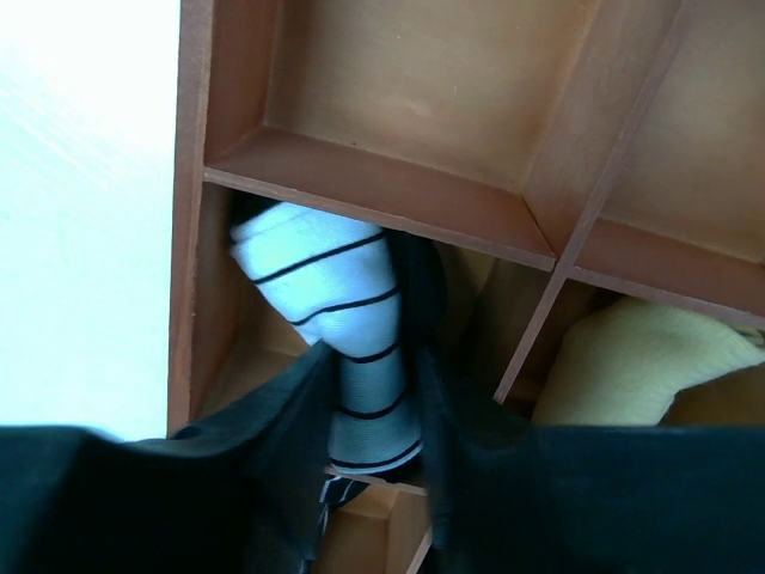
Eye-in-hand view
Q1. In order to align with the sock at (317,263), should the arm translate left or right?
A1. left

